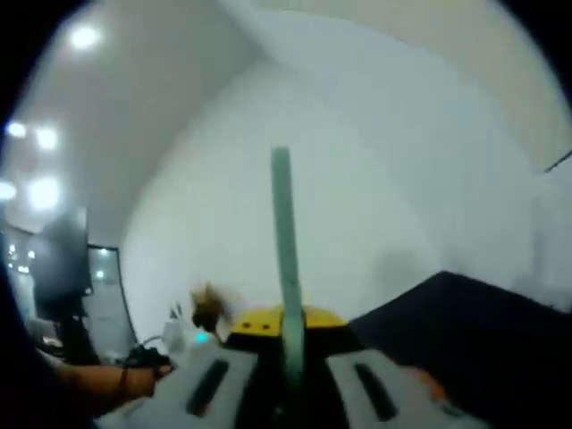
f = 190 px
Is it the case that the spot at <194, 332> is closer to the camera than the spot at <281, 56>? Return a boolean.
true
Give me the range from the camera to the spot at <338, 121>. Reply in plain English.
The estimated depth of the spot at <338, 121> from the camera is 27.4 inches.
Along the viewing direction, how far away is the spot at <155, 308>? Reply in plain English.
Seen from the camera, the spot at <155, 308> lies at a depth of 43.6 inches.
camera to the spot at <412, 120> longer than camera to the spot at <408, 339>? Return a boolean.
true
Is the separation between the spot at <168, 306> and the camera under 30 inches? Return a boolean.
false
